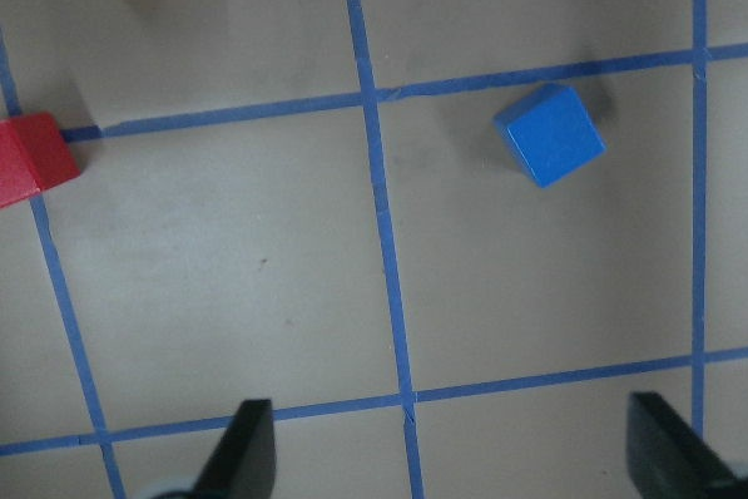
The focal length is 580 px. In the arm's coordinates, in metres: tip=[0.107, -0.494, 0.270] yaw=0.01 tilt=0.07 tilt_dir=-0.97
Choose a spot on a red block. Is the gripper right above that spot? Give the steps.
Red block: at (38, 163)
Going straight down, the gripper lands at: (406, 214)
Gap right in the picture: about -0.237 m
Gap up in the picture: about 0.049 m
Picture right, in the arm's axes = (cos(yaw), sin(yaw)) = (cos(0.01), sin(0.01)) = (1.000, 0.010)
Picture up, in the arm's axes = (-sin(yaw), cos(yaw)) = (-0.010, 1.000)
Move = gap right * picture right + gap up * picture up = -0.237 * (1.000, 0.010) + 0.049 * (-0.010, 1.000) = (-0.237, 0.047) m
New position = tip + move = (0.107, -0.494) + (-0.237, 0.047) = (-0.130, -0.447) m
Length of the move = sqrt((-0.237)^2 + 0.047^2) = 0.242 m
Lined up (within 0.02 m)? 0.242 >= 0.02, so no
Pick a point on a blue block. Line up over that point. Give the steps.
Blue block: at (549, 132)
Going straight down, the gripper lands at: (406, 214)
Gap right in the picture: about 0.091 m
Gap up in the picture: about 0.061 m
Picture right, in the arm's axes = (cos(yaw), sin(yaw)) = (cos(0.01), sin(0.01)) = (1.000, 0.010)
Picture up, in the arm's axes = (-sin(yaw), cos(yaw)) = (-0.010, 1.000)
Move = gap right * picture right + gap up * picture up = 0.091 * (1.000, 0.010) + 0.061 * (-0.010, 1.000) = (0.090, 0.062) m
New position = tip + move = (0.107, -0.494) + (0.090, 0.062) = (0.197, -0.432) m
Length of the move = sqrt(0.090^2 + 0.062^2) = 0.109 m
Lined up already (within 0.02 m)? 0.109 >= 0.02, so no
